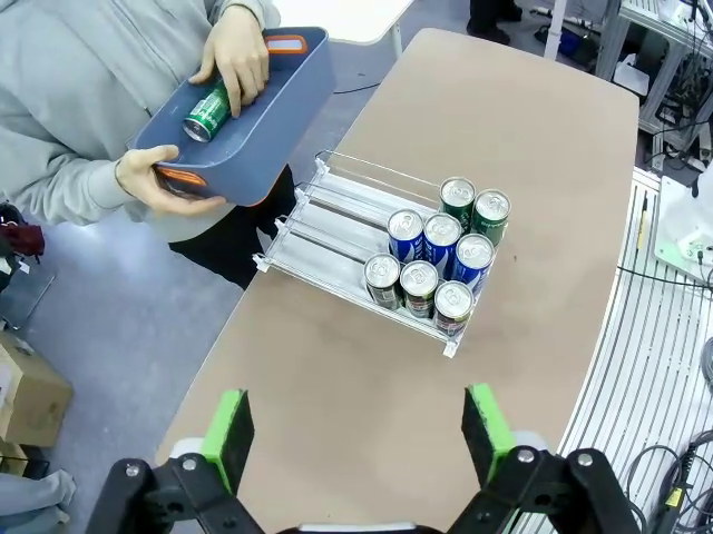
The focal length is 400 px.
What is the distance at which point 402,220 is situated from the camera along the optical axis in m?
0.556

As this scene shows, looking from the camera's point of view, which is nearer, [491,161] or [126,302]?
[491,161]

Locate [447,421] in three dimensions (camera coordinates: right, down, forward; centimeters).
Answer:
(13.7, 23.1, 57.4)

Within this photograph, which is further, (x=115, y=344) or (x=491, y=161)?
(x=115, y=344)

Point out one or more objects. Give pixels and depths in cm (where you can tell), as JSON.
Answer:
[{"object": "green can", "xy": [208, 111], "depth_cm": 51.7}, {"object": "blue bin", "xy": [262, 106]}, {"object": "cans", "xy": [437, 259], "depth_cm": 57.5}, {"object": "dispenser", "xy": [335, 217], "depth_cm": 73.2}]

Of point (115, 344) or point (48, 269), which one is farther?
point (48, 269)

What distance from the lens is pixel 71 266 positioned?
1929 mm

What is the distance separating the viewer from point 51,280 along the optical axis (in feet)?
6.290

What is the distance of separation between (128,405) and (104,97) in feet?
5.141

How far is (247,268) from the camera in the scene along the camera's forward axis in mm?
969

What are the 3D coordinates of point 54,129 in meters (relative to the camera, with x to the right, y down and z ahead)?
(-0.434, -0.201, 0.429)

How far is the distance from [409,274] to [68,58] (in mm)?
565

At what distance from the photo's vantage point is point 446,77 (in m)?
0.836

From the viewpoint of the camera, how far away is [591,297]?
1.988ft

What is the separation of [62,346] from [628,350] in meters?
2.415

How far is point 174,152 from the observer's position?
441 mm

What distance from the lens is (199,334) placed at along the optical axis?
1.653 metres

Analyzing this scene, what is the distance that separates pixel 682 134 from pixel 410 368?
1.968 m
